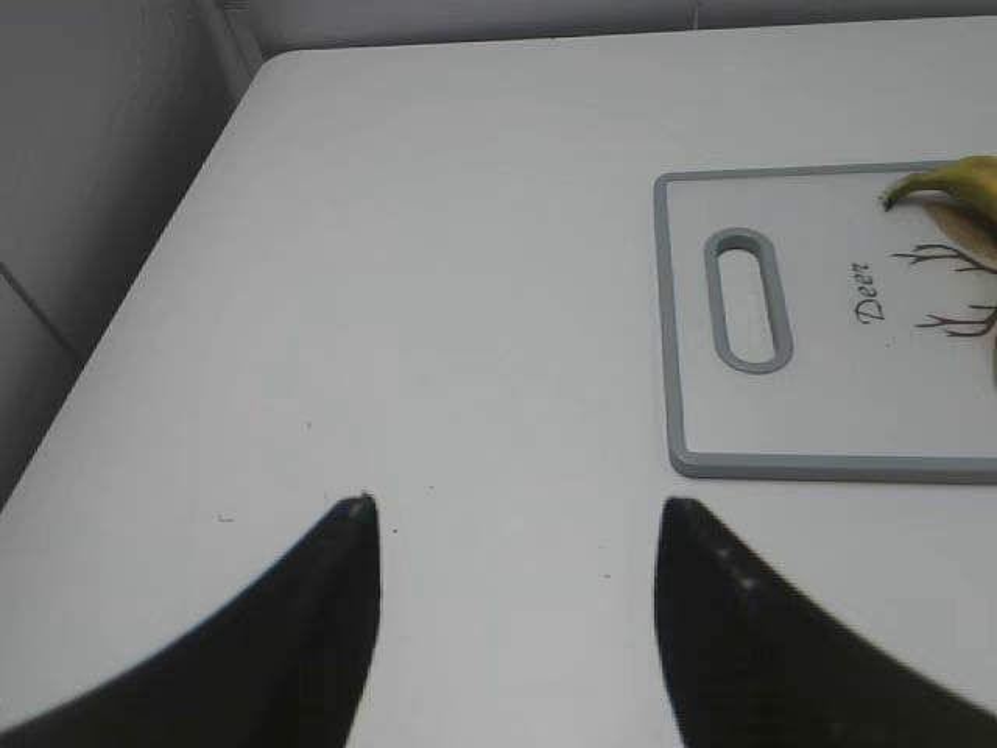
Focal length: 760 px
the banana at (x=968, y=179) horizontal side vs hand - right
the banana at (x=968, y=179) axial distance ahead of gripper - 35.5 centimetres
